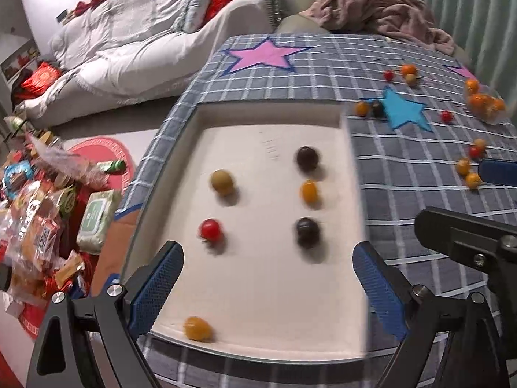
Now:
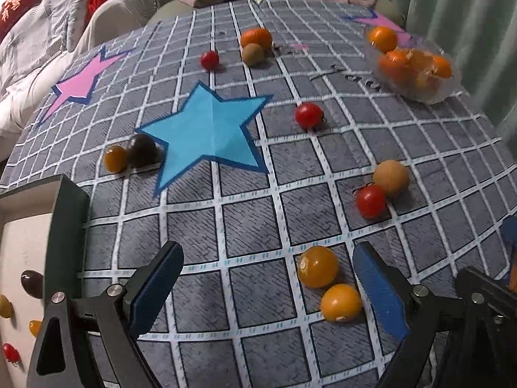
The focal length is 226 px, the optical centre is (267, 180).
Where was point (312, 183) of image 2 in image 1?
[452, 142]
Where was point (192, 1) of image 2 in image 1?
[319, 21]
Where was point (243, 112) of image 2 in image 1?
[417, 108]
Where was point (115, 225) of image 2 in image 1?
[371, 138]
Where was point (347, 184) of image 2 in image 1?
[465, 145]
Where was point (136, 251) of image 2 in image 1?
[392, 149]
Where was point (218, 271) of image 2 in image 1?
[429, 163]
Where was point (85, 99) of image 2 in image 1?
[286, 69]
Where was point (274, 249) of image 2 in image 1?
[446, 160]
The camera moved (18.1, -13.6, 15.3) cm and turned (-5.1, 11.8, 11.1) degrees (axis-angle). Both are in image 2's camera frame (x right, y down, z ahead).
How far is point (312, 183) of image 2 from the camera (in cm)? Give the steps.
Same point in image 1: (452, 142)
Lens distortion: too large to triangulate
Depth by eye ~ 15.4 cm
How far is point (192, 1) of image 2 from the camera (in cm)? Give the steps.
Same point in image 1: (319, 21)
Lens distortion: too large to triangulate
Depth by eye ~ 55.6 cm
